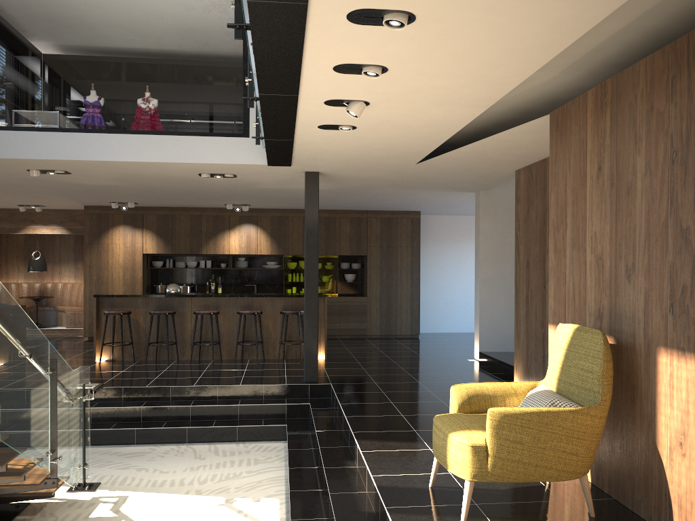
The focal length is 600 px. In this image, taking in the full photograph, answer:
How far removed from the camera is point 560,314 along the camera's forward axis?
4555mm

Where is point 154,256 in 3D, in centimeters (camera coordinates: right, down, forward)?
(-417, -26, 1300)

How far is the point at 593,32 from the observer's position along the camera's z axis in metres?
3.94

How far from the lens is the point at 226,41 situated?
1090 inches

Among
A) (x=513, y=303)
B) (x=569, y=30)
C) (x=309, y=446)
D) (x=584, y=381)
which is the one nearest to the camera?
(x=569, y=30)

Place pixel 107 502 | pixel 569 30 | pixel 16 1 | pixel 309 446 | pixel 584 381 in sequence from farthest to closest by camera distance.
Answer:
pixel 16 1
pixel 309 446
pixel 107 502
pixel 584 381
pixel 569 30

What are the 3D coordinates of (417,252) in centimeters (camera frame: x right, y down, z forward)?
(150, -36, 1283)

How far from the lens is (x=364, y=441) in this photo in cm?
504

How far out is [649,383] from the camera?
11.3 ft

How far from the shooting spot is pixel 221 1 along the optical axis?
25.6 metres

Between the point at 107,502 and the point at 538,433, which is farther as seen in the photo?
the point at 107,502

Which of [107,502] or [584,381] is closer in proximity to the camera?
[584,381]

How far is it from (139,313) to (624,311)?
757cm

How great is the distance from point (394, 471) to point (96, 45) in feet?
99.7

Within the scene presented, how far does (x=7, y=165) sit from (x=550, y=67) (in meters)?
6.36

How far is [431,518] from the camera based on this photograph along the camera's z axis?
350 cm

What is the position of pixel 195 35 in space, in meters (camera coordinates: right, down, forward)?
(-7.08, -10.89, 28.10)

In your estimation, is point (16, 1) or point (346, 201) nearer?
point (346, 201)

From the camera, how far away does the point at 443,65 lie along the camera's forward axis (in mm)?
3668

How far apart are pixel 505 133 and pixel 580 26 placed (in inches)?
96.4

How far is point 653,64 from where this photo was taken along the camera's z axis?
343 centimetres

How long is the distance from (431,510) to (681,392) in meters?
1.55

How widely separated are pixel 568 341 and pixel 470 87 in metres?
1.82
